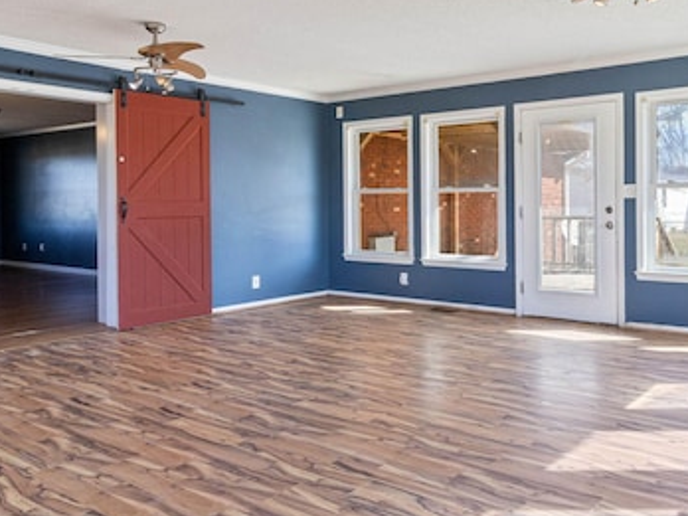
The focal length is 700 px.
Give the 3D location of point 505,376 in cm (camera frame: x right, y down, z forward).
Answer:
(103, 76, 434)

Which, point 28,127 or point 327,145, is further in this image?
point 28,127

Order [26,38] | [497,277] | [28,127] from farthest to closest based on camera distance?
1. [28,127]
2. [497,277]
3. [26,38]

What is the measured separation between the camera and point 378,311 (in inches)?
284

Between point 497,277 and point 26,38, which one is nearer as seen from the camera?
point 26,38

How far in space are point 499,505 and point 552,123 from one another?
468cm

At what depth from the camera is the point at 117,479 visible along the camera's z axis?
2.91m

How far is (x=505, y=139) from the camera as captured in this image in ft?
22.2

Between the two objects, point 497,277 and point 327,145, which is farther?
point 327,145

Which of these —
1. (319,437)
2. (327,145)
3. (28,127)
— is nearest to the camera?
(319,437)

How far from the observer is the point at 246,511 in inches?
100

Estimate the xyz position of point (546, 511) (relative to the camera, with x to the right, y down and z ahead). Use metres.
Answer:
(0.72, 0.90, 2.39)

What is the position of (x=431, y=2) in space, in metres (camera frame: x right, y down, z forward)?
(0.57, -1.62, 4.41)

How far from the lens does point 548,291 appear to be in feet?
21.3

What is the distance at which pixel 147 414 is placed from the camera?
3.82 metres

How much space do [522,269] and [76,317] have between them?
175 inches

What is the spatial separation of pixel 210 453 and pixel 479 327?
3530 mm

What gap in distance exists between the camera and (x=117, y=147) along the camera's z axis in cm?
645

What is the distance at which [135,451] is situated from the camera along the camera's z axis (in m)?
3.23

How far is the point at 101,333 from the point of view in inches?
250

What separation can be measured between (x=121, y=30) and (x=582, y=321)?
4.49 m

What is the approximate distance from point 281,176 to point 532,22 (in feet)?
12.5

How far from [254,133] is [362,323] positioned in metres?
2.52
